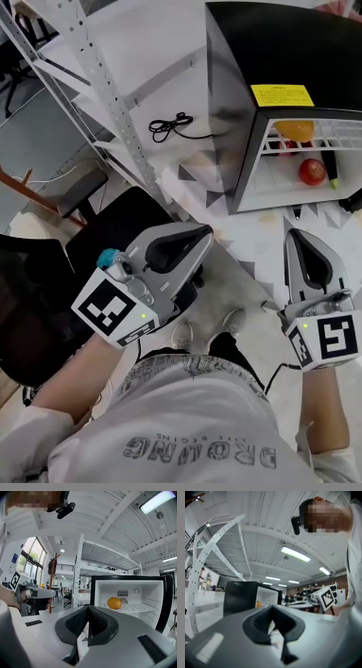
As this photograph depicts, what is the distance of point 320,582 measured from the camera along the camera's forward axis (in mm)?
3608

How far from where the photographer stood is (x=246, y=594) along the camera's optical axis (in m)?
0.239

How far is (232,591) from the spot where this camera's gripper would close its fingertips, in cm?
33.0

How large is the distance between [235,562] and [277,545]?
1.511 m

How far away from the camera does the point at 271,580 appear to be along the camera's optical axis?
193.17 inches

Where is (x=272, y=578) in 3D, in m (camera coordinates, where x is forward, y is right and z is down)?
(4.496, -0.044, -0.045)

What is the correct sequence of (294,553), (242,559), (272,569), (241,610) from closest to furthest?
(241,610) < (242,559) < (294,553) < (272,569)

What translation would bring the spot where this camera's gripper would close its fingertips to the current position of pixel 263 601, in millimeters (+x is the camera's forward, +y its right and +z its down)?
(490, -128, 221)

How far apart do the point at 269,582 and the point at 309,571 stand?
138.98 inches

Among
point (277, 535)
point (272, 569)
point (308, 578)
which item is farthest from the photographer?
point (308, 578)

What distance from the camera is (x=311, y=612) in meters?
0.160

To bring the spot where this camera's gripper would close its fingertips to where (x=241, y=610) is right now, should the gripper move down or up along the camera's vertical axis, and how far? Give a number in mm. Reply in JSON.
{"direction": "down", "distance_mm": 111}

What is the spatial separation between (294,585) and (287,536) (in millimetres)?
4786

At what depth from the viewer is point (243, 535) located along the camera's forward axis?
1.286 meters

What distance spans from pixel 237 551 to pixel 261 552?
1.558 metres

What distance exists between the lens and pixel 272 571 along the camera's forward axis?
3.875m

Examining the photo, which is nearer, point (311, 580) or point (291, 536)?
point (291, 536)

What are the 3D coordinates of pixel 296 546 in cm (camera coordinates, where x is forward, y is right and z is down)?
(167.1, 87.9, -122.0)

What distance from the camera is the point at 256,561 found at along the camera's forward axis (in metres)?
2.799

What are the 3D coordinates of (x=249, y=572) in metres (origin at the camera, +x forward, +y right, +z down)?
(1.744, -0.858, -0.242)

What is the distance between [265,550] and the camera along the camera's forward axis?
2.041 metres

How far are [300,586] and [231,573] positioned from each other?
546.0 cm

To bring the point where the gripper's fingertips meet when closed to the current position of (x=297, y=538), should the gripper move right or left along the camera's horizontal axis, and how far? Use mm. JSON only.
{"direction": "right", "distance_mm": 788}

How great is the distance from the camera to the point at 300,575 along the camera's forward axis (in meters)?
3.697

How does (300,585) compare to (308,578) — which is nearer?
(308,578)

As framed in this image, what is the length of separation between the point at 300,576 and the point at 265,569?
9.857 ft

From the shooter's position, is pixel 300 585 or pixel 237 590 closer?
pixel 237 590
